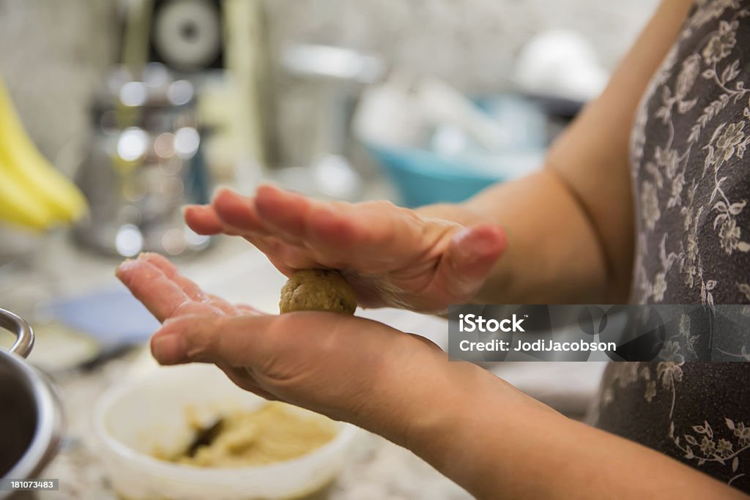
object length the dough ball ... 0.04 m
distance camera to the dough ball ... 0.48 m
